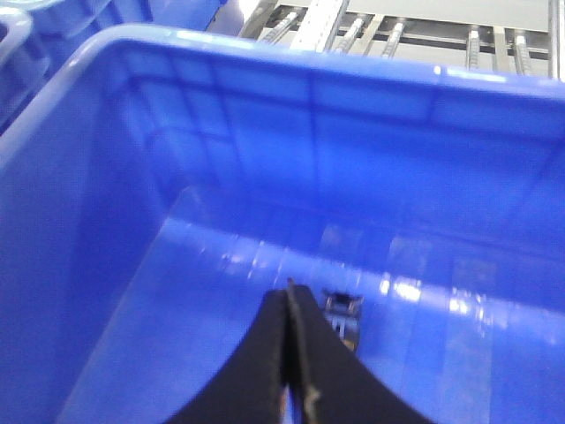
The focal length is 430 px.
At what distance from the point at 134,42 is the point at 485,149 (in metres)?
0.215

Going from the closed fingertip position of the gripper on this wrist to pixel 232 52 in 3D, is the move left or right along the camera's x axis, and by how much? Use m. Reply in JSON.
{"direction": "left", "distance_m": 0.031}

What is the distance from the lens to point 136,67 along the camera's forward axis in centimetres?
27.9

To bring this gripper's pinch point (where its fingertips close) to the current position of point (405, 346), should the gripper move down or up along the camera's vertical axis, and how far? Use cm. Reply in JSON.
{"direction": "down", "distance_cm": 6.6}

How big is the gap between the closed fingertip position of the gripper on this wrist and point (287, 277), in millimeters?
216

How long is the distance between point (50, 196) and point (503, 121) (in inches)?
9.79

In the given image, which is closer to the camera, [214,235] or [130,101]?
[130,101]

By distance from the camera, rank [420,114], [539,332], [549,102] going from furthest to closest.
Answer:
[539,332] > [420,114] > [549,102]

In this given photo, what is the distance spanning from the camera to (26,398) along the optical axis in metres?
0.258

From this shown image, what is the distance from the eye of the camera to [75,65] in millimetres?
252

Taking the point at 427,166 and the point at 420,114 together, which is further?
the point at 427,166

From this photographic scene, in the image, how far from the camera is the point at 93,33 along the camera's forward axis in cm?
33.2

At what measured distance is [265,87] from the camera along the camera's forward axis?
259mm

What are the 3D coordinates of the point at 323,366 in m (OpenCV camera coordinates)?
(0.007, 0.029, 0.077)

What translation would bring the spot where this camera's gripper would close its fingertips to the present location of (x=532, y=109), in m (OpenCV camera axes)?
(0.120, -0.077, 0.097)

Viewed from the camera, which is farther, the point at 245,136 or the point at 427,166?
the point at 245,136

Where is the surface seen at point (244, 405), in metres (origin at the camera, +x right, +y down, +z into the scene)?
(-0.006, 0.031, 0.066)

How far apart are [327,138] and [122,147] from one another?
0.140 m

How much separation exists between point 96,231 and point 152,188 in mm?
65

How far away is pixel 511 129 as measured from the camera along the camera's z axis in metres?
0.227

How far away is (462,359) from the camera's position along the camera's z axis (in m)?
0.288

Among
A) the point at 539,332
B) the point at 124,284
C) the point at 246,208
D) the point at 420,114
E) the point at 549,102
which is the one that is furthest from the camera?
the point at 246,208

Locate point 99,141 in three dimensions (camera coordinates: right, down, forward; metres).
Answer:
(-0.117, -0.038, 0.274)

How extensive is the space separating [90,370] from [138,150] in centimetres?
15.8

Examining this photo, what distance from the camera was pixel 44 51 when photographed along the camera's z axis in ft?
0.976

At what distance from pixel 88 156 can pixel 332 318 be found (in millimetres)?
184

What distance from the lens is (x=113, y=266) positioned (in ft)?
1.034
